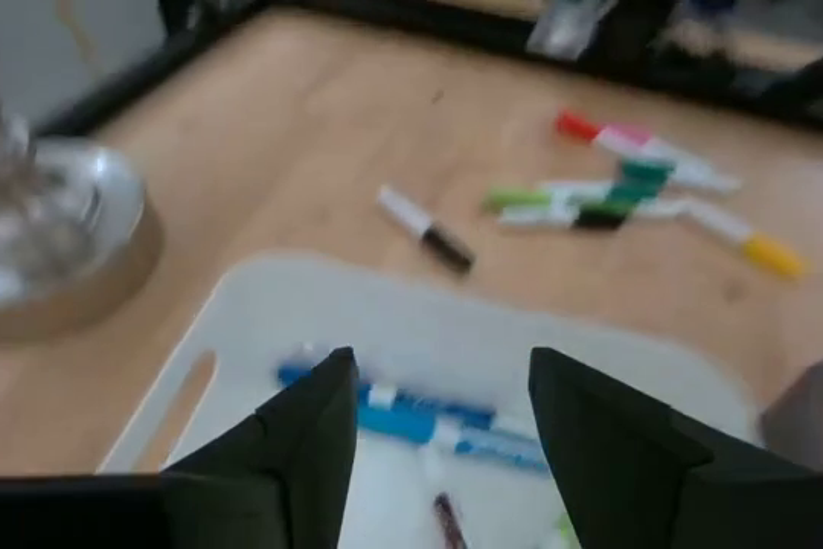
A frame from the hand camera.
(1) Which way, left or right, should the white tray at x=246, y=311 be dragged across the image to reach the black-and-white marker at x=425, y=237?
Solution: Right.
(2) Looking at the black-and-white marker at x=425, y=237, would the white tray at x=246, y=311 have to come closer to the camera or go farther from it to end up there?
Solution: Farther.
